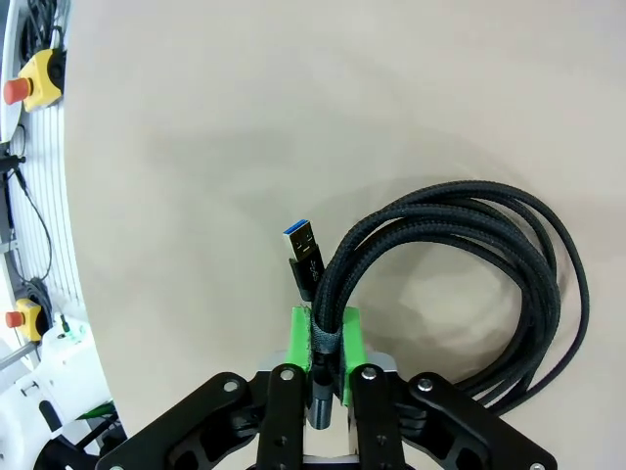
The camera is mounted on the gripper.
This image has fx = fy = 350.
Of pixel (391,92) and pixel (213,210), which lies nearer to the camera?
a) pixel (213,210) b) pixel (391,92)
b
Going by depth from the camera, is pixel (527,134) the nearer one relative to pixel (356,218)?
a) Yes b) No
a
What's nearer the camera in this picture, pixel (325,195) or pixel (26,321)?
a) pixel (325,195) b) pixel (26,321)
a
Estimate the distance between the camera and pixel (415,272).
a) 26.4 centimeters b) 9.9 centimeters c) 16.2 centimeters
c
